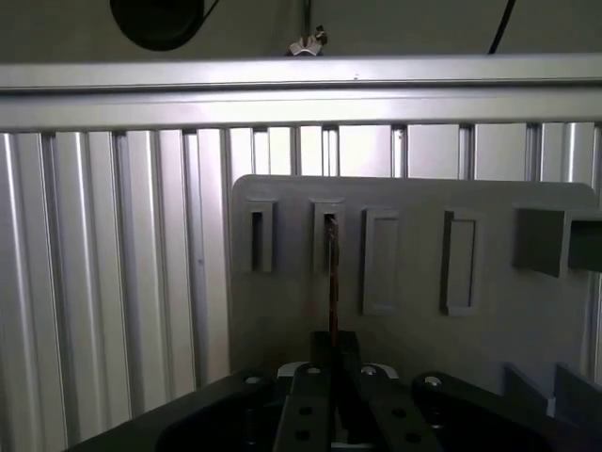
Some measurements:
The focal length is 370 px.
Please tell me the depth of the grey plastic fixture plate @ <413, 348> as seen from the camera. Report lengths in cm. Approximately 21.4 centimetres.
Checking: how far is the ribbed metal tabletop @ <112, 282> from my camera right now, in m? Approximately 0.215 metres.
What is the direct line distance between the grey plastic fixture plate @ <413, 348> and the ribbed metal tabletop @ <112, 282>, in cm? Approximately 17.9 centimetres.
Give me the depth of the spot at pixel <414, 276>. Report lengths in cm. Approximately 20.9 centimetres.
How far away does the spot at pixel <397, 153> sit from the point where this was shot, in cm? Approximately 21.2 centimetres.
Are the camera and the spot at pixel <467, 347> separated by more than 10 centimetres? Yes.
